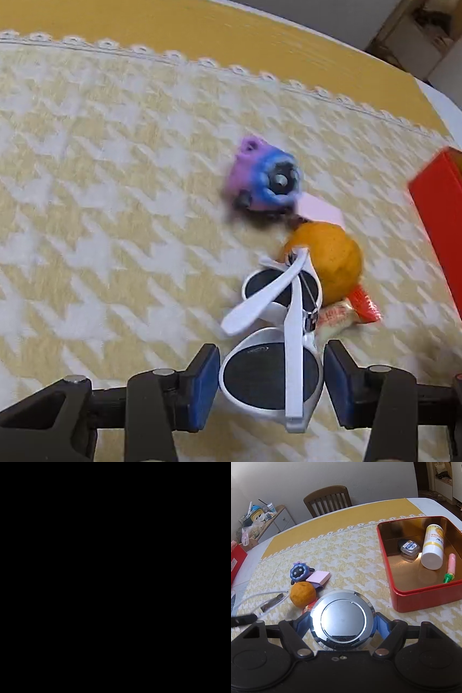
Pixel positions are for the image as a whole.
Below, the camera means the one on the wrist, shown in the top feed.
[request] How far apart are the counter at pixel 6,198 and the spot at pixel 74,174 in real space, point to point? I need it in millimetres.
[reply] 50 mm
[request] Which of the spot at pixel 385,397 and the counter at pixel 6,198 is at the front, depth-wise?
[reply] The spot at pixel 385,397
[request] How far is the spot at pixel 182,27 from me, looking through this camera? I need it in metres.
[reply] 0.416 m
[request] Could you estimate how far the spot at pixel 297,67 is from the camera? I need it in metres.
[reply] 0.456 m
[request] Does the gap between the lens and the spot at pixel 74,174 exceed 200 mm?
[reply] Yes
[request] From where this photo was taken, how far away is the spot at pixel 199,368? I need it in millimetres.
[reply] 118 mm
